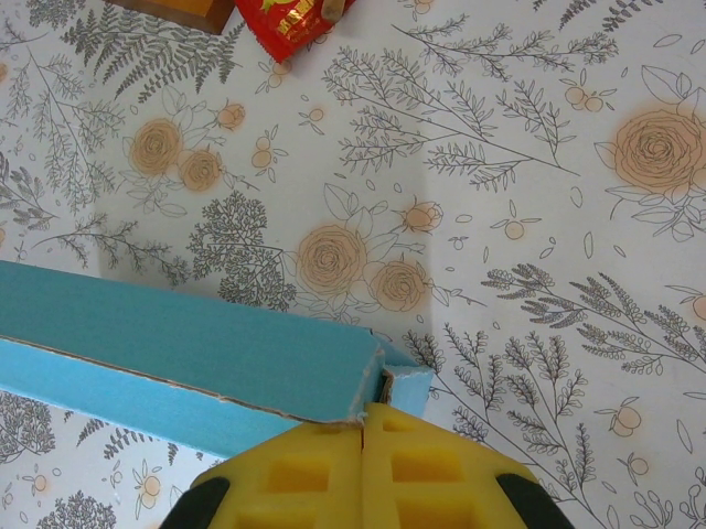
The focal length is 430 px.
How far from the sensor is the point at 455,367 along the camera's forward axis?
214 millimetres

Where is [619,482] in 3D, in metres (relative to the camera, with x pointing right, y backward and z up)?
(0.117, -0.188, -0.097)

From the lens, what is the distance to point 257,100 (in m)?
0.270

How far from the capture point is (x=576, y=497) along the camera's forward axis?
7.54 inches

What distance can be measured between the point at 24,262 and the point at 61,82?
137 mm

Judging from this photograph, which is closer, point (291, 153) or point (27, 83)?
point (291, 153)

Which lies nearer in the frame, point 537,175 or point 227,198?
point 537,175

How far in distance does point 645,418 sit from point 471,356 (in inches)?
3.12

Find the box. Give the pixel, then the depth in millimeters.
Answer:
(199,341), 97 millimeters

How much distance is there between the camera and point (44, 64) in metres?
0.326

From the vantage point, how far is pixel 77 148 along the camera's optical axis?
0.302 meters

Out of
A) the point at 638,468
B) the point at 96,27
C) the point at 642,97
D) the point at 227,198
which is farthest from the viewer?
the point at 96,27

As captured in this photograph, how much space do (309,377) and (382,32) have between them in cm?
23.5

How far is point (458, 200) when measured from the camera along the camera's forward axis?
228 mm

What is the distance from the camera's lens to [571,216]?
21.2 centimetres

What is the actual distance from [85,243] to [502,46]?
0.288 m

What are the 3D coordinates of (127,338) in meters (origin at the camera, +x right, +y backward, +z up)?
(-0.053, -0.098, -0.017)

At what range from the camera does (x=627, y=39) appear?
8.62 inches
